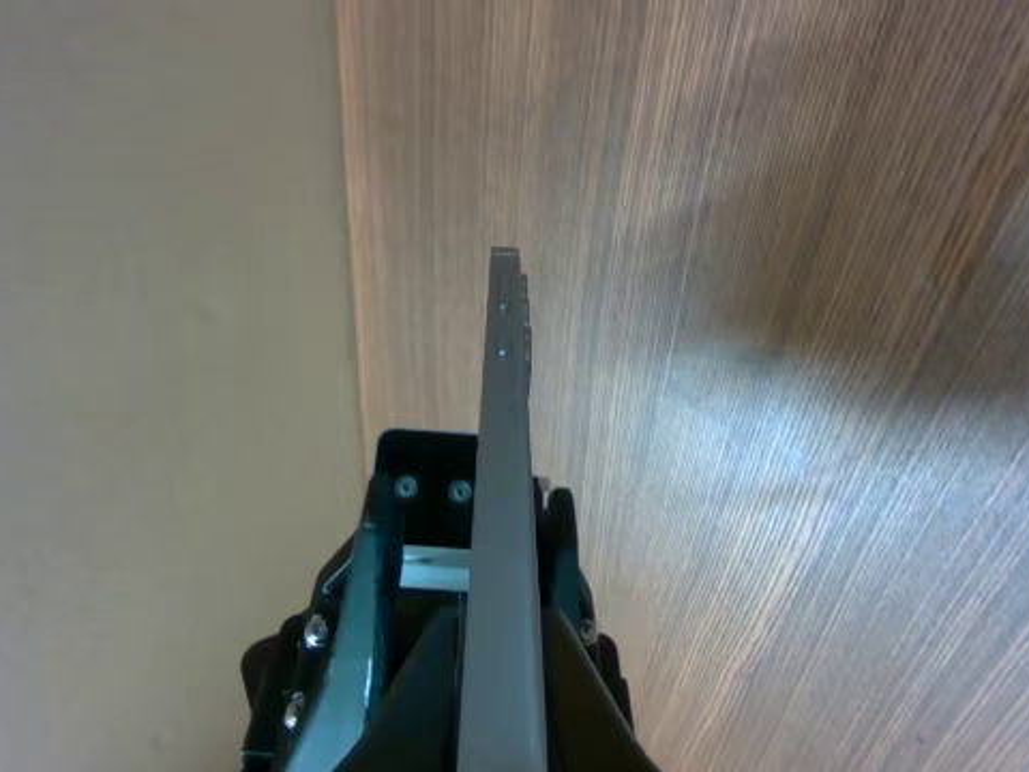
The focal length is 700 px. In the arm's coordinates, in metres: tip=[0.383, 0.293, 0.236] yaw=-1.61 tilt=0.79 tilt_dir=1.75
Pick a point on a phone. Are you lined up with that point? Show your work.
Phone: pixel (506, 494)
Spot straight below the gripper: (994, 211)
Gap right in the image ≈ -0.010 m
Gap up in the image ≈ 0.014 m, after correcting for the viewing angle (in raw pixels, the point is below the landing spot)
Image right, in the arm's axes = (cos(yaw), sin(yaw)) = (cos(-1.61), sin(-1.61)) = (-0.039, -0.999)
Image up, in the arm's axes = (-sin(yaw), cos(yaw)) = (0.999, -0.039)
Move = gap right × image right + gap up × image up = -0.010 × (-0.039, -0.999) + 0.014 × (0.999, -0.039) = (0.014, 0.009) m
New position = tip + move = (0.383, 0.293) + (0.014, 0.009) = (0.397, 0.302) m
Distance to move = √(0.014² + 0.009²) = 0.017 m
Lined up (within 0.02 m)? 0.017 < 0.02, so yes
